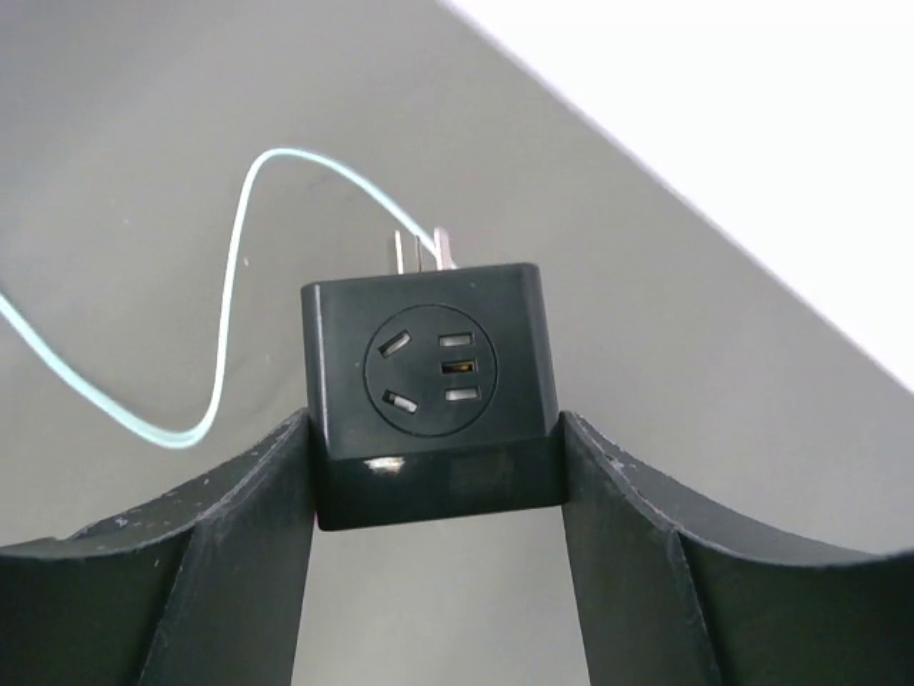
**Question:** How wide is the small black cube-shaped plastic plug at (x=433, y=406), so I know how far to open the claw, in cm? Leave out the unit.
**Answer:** 5.7

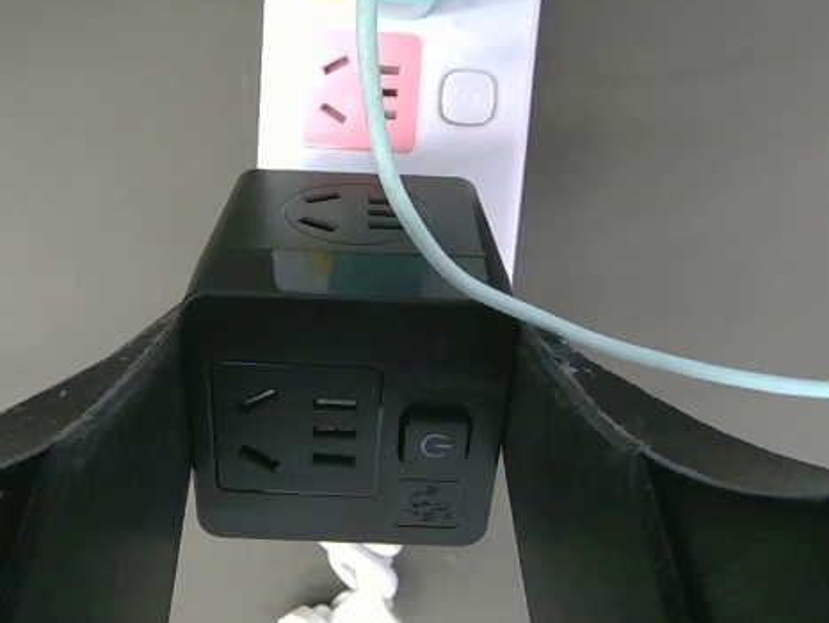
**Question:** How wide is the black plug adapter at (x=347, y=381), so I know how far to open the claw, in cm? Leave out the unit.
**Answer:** 5.8

